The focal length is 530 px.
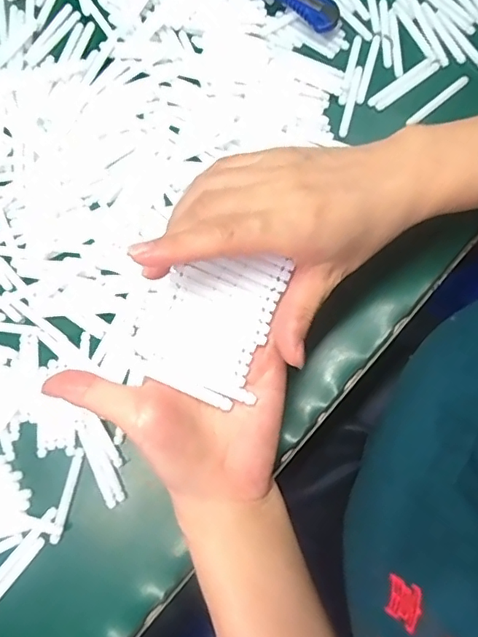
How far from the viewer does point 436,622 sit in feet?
0.694

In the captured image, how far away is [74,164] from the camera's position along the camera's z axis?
0.390 metres

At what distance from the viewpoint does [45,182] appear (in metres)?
0.389

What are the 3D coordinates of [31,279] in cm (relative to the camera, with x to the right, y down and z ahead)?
(-14.7, -2.9, 38.1)

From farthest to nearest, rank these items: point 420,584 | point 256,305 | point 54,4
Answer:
point 54,4 > point 256,305 > point 420,584

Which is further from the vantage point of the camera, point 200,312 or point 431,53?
point 431,53

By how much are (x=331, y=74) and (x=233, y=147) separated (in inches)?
3.72

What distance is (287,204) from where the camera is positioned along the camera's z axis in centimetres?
25.5

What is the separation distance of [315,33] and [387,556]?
0.362 metres

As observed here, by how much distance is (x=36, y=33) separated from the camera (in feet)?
1.380

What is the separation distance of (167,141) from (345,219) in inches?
7.40

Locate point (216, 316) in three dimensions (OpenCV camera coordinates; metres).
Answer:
(-0.012, -0.002, 0.287)

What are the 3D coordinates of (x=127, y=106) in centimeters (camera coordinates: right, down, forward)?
(-8.4, -16.1, 39.7)

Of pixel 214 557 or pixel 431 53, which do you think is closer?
pixel 214 557

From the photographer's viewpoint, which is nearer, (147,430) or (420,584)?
(420,584)

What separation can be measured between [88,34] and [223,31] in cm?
10.9

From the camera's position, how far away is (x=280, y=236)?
0.252m

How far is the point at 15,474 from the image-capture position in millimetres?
362

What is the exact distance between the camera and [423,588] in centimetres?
22.0

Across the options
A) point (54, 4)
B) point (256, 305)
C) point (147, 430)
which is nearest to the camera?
point (147, 430)

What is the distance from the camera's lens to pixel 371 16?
15.88 inches

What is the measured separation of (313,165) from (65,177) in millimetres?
204

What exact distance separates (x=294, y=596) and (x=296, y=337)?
13.5cm
